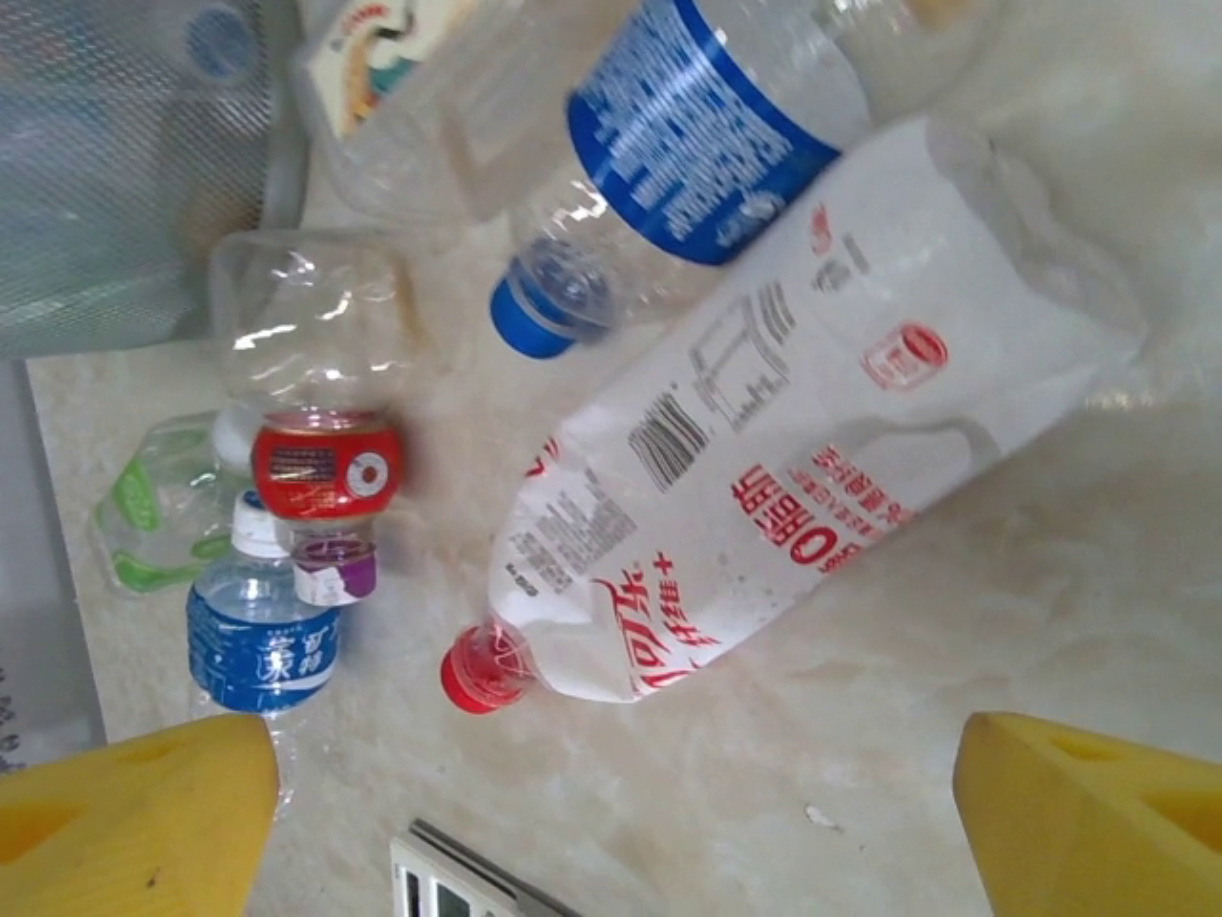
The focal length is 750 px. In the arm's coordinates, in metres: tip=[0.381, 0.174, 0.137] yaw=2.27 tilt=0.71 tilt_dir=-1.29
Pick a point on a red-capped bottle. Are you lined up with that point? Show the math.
Red-capped bottle: pixel (764, 514)
Going straight down, the gripper lands at: (919, 532)
Error right in the image ≈ -0.024 m
Error up in the image ≈ 0.009 m
Image right, in the arm's axes = (cos(yaw), sin(yaw)) = (cos(2.27), sin(2.27)) = (-0.644, 0.765)
Image up, in the arm's axes = (-sin(yaw), cos(yaw)) = (-0.765, -0.644)
Move = error right * image right + error up * image up = -0.024 * (-0.644, 0.765) + 0.009 * (-0.765, -0.644) = (0.009, -0.024) m
Goal = tip + move = (0.381, 0.174) + (0.009, -0.024) = (0.390, 0.150) m
Distance to move = sqrt(0.009^2 + (-0.024)^2) = 0.026 m
Lined up (within 0.02 m)? 0.026 >= 0.02, so no
